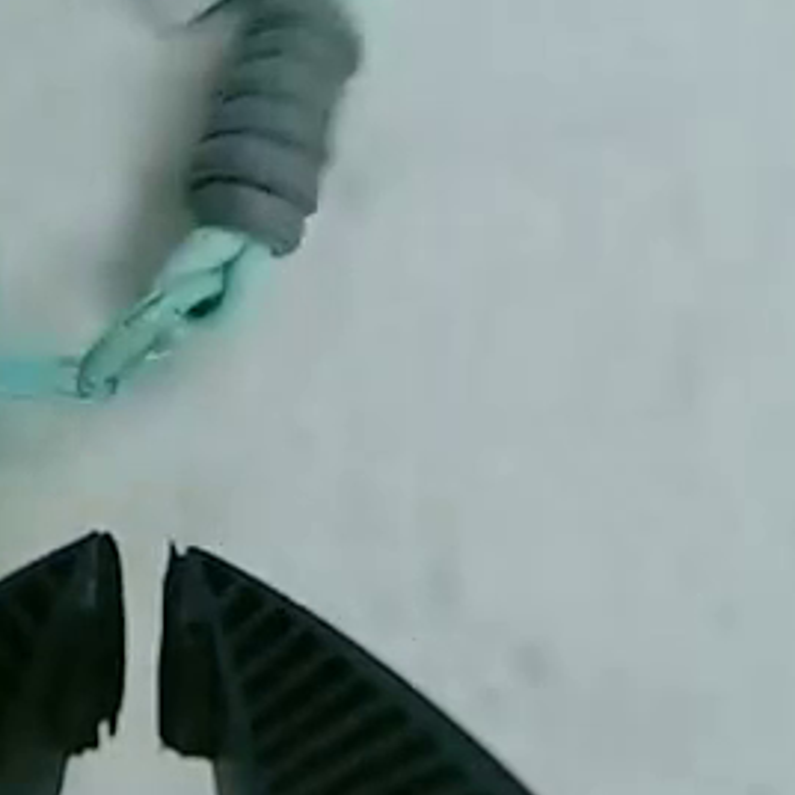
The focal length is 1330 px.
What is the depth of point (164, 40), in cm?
20.7
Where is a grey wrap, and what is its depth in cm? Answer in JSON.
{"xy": [256, 164], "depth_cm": 19.6}
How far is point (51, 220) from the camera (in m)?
0.197
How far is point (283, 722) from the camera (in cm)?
10.9
